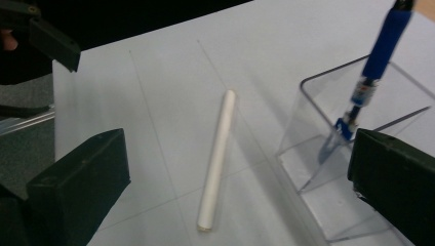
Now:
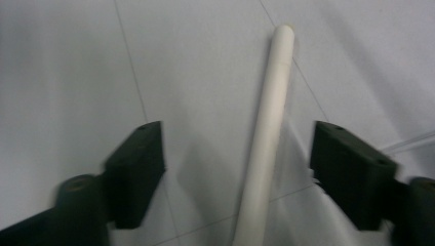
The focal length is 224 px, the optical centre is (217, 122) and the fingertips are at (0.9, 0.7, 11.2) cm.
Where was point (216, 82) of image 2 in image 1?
[195, 121]
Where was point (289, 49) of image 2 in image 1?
[232, 102]
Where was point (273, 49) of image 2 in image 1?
[224, 102]
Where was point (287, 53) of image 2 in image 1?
[230, 104]
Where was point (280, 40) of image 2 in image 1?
[227, 98]
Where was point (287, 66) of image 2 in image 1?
[230, 110]
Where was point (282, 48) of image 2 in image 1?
[227, 101]
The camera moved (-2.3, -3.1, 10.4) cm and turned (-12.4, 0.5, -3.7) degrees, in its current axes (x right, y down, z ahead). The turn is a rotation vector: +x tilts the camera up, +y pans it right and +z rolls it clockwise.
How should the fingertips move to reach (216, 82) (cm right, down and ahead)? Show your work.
Match in image 1: (195, 121)
Lens distortion: small
Without the rotation = (195, 121) rotated by (12.4, -0.5, 3.7) degrees = (194, 70)
Disparity in x = 194 - 216 = -22 px
Pixels from centre = 194 - 217 = -23 px
Depth = (focal length · move right - pixels from centre · move ahead) / disparity = (224 · (-2.3) - (-23) · 10.4) / (-22) = (-515.2 - (-239.2)) / (-22) = -276 / (-22) = 12.5 cm
Right of the camera = (x - centre x) · depth / focal length = (216 - 217) · 12.5 / 224 = -0.1 cm
Down from the camera = (y - centre y) · depth / focal length = (82 - 122) · 12.5 / 224 = -2.2 cm
From the fingertips = (right, down, depth) - fingertips = (-0.1, -2.2, 12.5) - (0.9, 0.7, 11.2) = (-1.0, -2.9, 1.3) cm
Between the fingers? no
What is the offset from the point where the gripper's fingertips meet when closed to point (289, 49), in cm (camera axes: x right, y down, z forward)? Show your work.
Match in image 1: (232, 102)
Lens distortion: small
Without the rotation = (232, 102) rotated by (12.4, -0.5, 3.7) degrees = (234, 52)
Disparity in x = 234 - 289 = -55 px
Pixels from centre = 234 - 217 = 17 px
Depth = (focal length · move right - pixels from centre · move ahead) / disparity = (224 · (-2.3) - 17 · 10.4) / (-55) = (-515.2 - 176.8) / (-55) = -692 / (-55) = 12.6 cm
Right of the camera = (x - centre x) · depth / focal length = (289 - 217) · 12.6 / 224 = 4.0 cm
Down from the camera = (y - centre y) · depth / focal length = (49 - 122) · 12.6 / 224 = -4.1 cm
From the fingertips = (right, down, depth) - fingertips = (4.0, -4.1, 12.6) - (0.9, 0.7, 11.2) = (3.1, -4.8, 1.4) cm
Between the fingers? no
